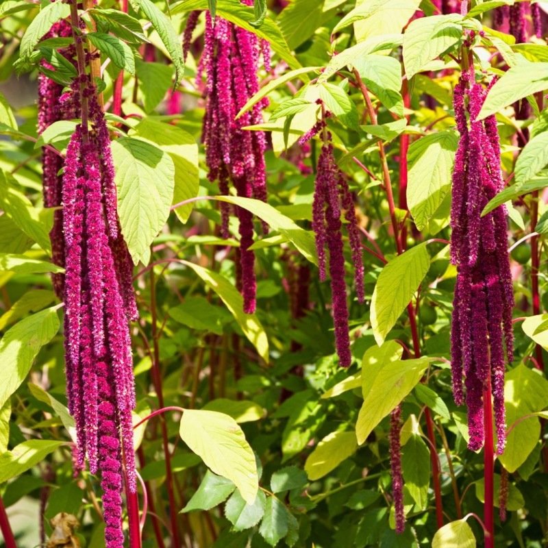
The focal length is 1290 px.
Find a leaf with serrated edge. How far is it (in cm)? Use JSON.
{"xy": [221, 448], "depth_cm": 138.9}
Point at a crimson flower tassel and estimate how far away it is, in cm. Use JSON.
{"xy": [478, 265], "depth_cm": 131.0}
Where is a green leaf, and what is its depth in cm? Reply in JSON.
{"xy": [142, 192], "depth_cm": 132.9}
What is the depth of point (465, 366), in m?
1.299
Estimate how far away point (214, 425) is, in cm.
140.9
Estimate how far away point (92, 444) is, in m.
1.289
